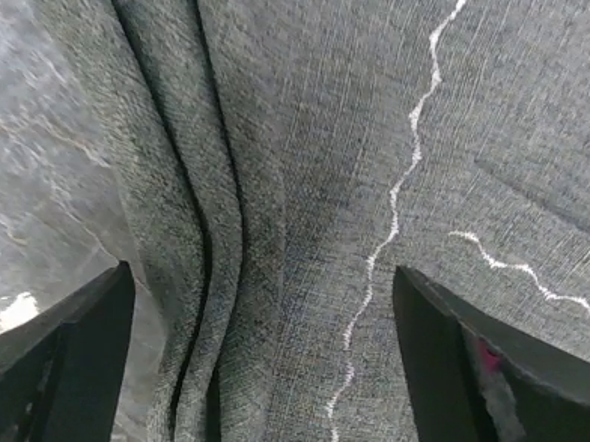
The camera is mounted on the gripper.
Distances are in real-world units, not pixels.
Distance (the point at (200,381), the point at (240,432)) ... 0.021 meters
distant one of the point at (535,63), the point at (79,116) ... the point at (535,63)
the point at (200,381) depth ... 0.157 meters
